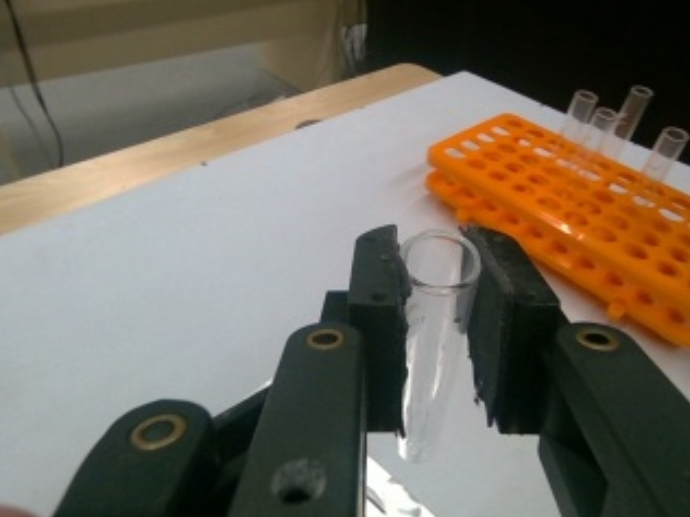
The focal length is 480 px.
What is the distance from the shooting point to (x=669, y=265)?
0.961 feet

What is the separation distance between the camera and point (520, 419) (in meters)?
0.084

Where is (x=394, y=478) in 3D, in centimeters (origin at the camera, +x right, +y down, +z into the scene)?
(2.5, 11.2, 23.9)

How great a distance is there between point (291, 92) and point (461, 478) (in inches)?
79.89

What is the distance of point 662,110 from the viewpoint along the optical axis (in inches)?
36.73

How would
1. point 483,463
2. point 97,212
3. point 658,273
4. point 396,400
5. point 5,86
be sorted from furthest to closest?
point 5,86 → point 97,212 → point 658,273 → point 483,463 → point 396,400

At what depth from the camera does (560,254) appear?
336mm

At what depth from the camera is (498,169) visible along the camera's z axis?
369 millimetres

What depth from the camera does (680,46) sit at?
0.867 meters

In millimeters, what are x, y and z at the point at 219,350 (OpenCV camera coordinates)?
(-76, 56, 296)

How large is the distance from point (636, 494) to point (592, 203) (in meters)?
0.338

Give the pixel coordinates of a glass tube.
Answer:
(435, 326)

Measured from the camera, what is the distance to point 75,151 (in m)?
1.657

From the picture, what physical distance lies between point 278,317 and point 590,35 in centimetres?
105.6

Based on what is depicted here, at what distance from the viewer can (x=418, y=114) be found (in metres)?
0.538

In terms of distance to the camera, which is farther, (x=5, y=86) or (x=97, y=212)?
(x=5, y=86)

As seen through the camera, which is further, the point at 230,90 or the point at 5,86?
the point at 230,90

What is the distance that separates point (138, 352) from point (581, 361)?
279 mm
